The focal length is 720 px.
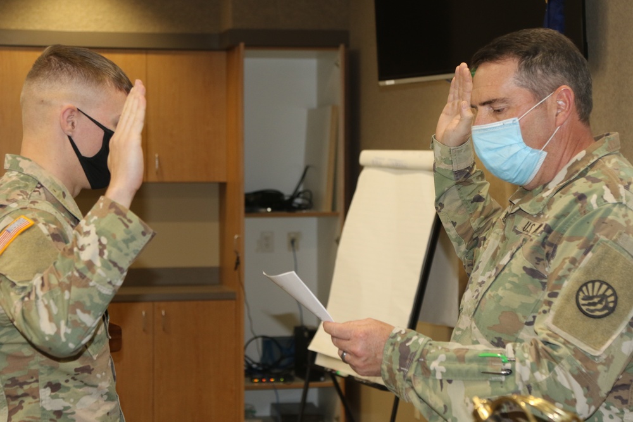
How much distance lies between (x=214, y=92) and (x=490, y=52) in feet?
9.50

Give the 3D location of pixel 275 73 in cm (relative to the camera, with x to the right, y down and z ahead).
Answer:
(-26, -89, 463)

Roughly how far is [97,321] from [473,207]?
3.43 ft

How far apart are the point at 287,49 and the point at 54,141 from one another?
8.78 feet

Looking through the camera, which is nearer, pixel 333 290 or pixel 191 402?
pixel 333 290

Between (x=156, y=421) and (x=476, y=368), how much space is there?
10.1 ft

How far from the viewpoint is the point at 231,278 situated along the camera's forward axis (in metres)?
4.29

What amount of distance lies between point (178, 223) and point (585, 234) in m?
3.58

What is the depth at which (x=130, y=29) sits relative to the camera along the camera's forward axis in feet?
14.6

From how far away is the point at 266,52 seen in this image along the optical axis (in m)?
4.31

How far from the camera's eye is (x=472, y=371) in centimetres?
141

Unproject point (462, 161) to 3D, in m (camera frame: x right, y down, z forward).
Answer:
(0.39, -0.13, 1.91)

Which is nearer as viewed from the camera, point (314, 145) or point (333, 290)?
point (333, 290)

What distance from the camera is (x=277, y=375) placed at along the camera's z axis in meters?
4.24

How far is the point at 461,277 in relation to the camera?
294 centimetres

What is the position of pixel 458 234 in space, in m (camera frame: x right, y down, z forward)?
(0.38, 0.06, 1.93)

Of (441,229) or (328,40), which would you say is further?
(328,40)

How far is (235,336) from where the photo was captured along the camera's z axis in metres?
4.16

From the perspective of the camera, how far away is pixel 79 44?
419cm

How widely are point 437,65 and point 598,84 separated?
2.71 ft

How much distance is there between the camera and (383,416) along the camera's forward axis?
3684mm

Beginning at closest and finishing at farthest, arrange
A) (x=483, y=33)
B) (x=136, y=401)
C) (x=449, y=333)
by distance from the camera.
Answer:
1. (x=483, y=33)
2. (x=449, y=333)
3. (x=136, y=401)

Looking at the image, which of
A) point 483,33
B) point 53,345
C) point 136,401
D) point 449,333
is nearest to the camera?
point 53,345
